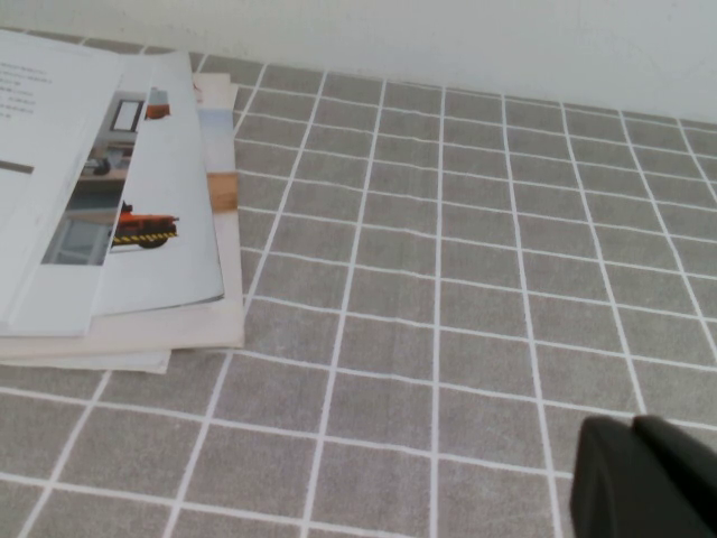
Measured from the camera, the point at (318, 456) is 28.2 cm away.
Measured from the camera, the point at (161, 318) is 32.1 cm away.
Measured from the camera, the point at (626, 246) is 42.2 cm away.
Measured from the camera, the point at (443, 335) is 34.4 cm away.
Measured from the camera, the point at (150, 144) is 43.1 cm away.
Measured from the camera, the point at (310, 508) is 26.5 cm away.
